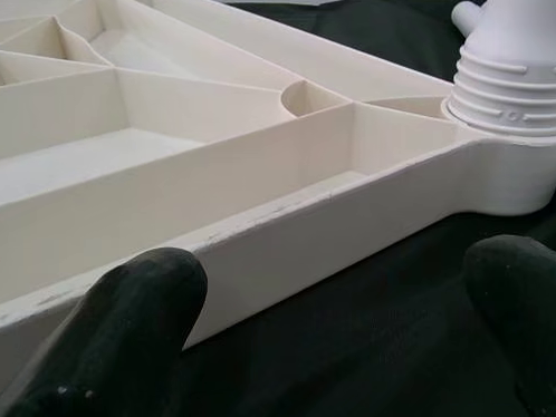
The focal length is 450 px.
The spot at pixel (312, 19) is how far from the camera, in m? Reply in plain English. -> The spot at pixel (312, 19) is at a depth of 0.500 metres.
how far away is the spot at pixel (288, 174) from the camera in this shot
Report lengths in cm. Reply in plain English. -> The depth of the spot at pixel (288, 174) is 18.3 centimetres.
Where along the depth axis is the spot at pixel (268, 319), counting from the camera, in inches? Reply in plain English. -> Measured from the camera, the spot at pixel (268, 319) is 5.6 inches away.
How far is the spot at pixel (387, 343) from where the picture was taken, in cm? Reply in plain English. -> In this image, the depth of the spot at pixel (387, 343) is roughly 13.0 centimetres.
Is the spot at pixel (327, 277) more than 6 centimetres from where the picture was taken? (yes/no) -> yes
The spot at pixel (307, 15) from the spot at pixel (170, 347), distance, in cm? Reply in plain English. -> The actual distance between the spot at pixel (307, 15) and the spot at pixel (170, 347) is close to 50.3 centimetres.
